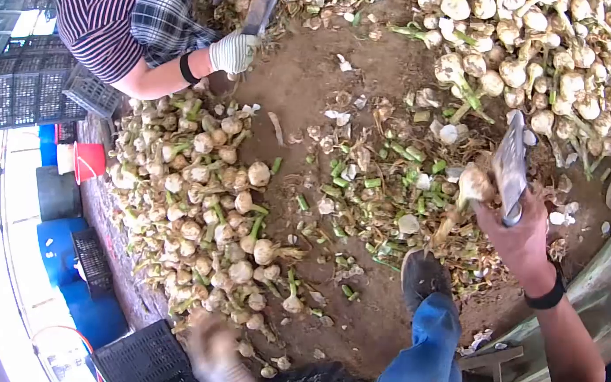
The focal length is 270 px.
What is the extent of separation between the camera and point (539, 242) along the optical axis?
22.2cm

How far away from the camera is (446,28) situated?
36.7 centimetres

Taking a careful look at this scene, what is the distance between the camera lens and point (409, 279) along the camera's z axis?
493 millimetres

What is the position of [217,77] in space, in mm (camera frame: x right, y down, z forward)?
(-280, -340, 751)

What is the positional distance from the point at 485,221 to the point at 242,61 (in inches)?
21.33

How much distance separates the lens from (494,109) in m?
0.417

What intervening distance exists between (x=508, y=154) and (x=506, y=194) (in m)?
0.058

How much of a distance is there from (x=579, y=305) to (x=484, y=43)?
2.115 ft

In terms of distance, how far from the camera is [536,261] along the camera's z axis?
22.3 cm

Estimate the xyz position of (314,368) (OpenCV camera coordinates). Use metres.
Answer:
(0.004, 0.535, 0.691)

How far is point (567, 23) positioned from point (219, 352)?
773mm

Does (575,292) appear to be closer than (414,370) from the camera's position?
No

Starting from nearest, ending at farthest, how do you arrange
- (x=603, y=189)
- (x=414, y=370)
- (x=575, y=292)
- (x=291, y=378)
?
(x=414, y=370) < (x=603, y=189) < (x=575, y=292) < (x=291, y=378)

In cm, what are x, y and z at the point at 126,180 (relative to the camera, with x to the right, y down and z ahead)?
(-59.8, -3.0, 75.5)

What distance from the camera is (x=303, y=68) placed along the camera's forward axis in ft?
1.919

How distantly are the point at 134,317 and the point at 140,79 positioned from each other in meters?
1.647

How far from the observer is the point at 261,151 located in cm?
67.5

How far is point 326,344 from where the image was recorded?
0.682 m

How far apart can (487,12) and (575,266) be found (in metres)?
0.554

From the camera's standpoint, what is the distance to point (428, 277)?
47.1 centimetres

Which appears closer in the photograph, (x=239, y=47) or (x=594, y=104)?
(x=594, y=104)

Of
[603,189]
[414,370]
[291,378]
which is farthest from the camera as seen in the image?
[291,378]
